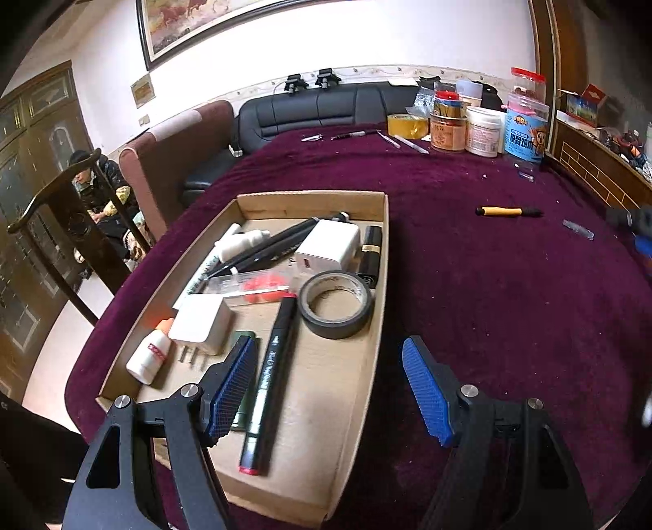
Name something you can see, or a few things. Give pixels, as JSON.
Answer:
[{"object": "cardboard tray", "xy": [377, 285]}]

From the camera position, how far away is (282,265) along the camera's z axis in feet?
0.83

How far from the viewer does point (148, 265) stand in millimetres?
292

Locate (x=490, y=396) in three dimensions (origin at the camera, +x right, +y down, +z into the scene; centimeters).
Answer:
(11.5, 8.5, 13.4)

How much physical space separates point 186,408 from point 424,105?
4.983 feet

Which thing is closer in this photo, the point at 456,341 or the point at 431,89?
the point at 456,341

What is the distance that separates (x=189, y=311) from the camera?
7.53 inches

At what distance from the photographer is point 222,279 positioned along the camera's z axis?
0.23 metres

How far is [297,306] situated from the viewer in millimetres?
204

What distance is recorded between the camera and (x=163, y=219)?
1.10 meters

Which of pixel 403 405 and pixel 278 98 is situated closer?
pixel 403 405

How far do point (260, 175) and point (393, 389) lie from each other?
1.415 feet

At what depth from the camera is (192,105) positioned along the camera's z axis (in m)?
1.44

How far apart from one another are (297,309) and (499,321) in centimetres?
17.4

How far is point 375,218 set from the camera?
0.930 ft

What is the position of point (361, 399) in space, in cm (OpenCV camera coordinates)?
(2.0, 7.2, 13.2)

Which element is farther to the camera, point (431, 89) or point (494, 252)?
point (431, 89)

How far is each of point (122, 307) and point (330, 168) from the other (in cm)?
39.6
